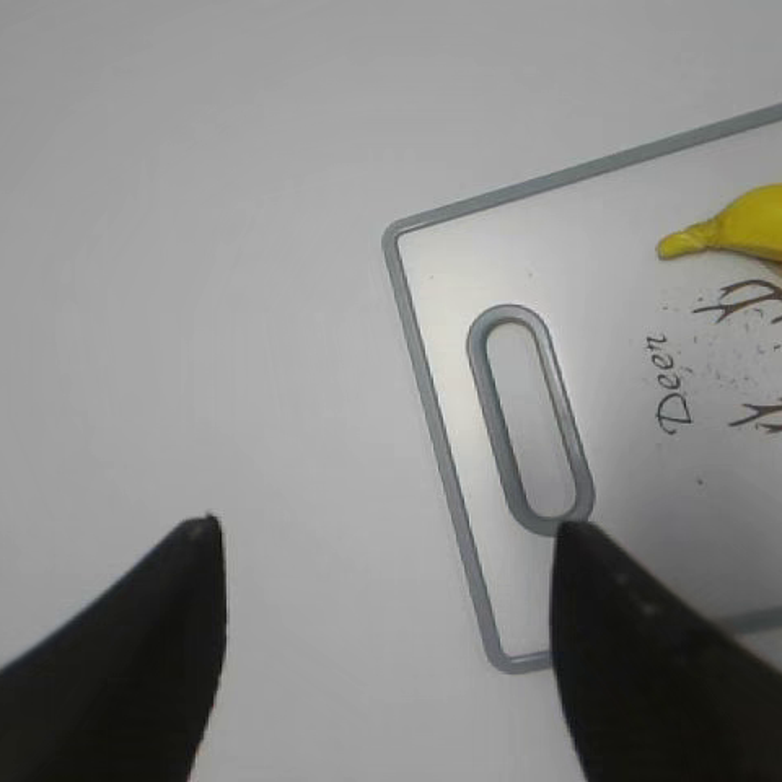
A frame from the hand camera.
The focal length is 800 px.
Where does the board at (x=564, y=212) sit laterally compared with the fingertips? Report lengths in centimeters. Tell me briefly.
Probably 8.8 cm right.

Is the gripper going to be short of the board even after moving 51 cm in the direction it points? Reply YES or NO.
NO

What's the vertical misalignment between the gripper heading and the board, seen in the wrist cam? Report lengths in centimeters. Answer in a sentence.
Nudge it 0.8 cm up.

